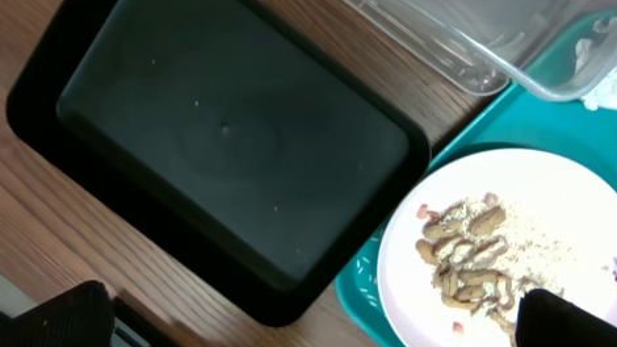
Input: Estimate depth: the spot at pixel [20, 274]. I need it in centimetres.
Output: 38.7 cm.
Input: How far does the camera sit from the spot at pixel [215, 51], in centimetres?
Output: 32.3 cm.
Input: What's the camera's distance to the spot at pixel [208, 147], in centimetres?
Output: 33.9 cm.
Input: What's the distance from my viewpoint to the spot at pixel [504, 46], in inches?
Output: 11.6 in.
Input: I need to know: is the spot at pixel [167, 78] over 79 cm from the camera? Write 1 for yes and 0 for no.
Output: 0
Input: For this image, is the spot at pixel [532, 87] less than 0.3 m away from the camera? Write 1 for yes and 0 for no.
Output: 1
